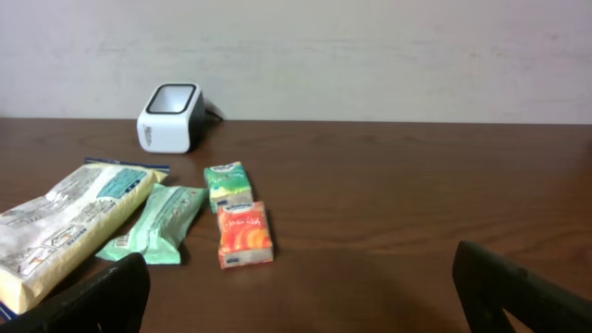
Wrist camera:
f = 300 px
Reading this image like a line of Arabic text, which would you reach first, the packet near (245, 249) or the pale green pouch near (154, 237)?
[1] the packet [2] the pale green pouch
1
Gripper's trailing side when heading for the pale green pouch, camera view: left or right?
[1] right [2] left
1
